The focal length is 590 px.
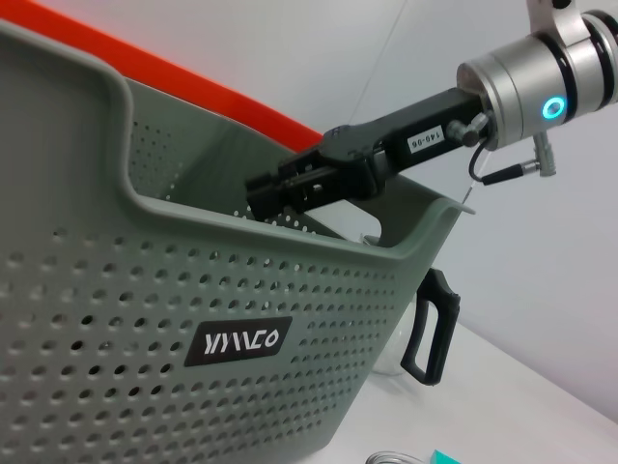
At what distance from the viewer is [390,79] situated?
0.68 metres

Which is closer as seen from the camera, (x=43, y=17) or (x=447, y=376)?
(x=43, y=17)

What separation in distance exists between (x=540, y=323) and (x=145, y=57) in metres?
0.72

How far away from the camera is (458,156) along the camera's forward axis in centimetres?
89.4

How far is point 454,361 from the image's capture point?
75.8cm

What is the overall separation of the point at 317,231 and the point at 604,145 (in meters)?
0.60

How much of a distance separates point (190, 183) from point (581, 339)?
65.3 cm

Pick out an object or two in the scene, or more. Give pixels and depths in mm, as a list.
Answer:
- grey storage bin (116, 319): 211 mm

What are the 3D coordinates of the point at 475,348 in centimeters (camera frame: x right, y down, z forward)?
(25.2, 16.4, 86.2)

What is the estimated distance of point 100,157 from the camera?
6.92 inches

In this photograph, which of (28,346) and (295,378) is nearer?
(28,346)

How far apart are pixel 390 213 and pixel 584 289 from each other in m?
0.57

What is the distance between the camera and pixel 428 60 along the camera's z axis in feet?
2.35

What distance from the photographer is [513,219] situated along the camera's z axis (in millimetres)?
936

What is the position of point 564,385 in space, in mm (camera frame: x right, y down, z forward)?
(387, 221, 880)

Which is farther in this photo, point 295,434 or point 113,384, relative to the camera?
point 295,434

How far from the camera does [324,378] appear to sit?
33.8cm

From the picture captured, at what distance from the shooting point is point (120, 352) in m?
0.22
